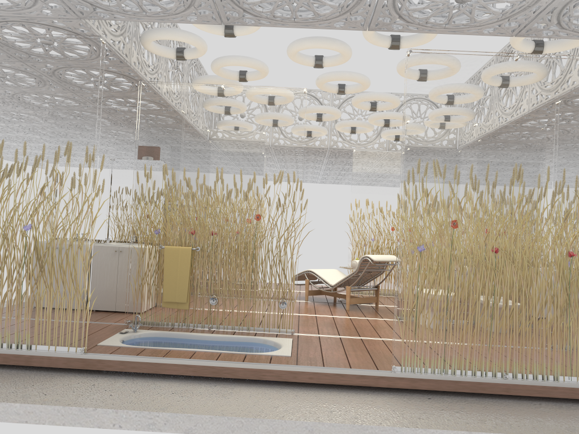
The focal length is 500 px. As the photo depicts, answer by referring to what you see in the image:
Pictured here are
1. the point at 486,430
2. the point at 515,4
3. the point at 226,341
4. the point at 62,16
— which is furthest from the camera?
the point at 226,341

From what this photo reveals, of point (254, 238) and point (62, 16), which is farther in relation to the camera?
point (254, 238)

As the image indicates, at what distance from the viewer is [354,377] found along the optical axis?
13.1ft

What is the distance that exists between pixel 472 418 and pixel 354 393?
887mm

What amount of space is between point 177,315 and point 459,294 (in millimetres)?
2879

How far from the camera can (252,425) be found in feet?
10.9

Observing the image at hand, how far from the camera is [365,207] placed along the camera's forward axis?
900 centimetres

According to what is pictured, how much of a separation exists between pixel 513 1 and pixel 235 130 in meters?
2.86

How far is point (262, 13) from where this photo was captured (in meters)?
3.97

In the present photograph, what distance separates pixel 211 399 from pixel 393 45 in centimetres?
373

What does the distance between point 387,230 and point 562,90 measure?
5.15 m

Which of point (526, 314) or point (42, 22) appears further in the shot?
point (42, 22)

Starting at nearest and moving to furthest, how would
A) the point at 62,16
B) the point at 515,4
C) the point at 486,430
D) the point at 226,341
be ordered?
the point at 486,430 → the point at 515,4 → the point at 62,16 → the point at 226,341

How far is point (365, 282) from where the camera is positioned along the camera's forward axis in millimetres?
7600

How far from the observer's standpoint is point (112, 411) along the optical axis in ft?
11.0

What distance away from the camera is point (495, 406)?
3.81m

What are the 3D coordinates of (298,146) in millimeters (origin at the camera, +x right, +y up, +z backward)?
(99, 751, -5305)

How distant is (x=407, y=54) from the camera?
4.06 meters

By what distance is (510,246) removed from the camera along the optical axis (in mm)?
3984

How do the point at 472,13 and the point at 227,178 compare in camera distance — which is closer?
the point at 472,13

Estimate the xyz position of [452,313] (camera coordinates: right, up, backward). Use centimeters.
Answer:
(129, -77, -398)

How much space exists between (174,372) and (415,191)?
7.96 feet

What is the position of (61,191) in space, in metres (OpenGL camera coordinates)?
(-1.86, 0.21, -4.09)
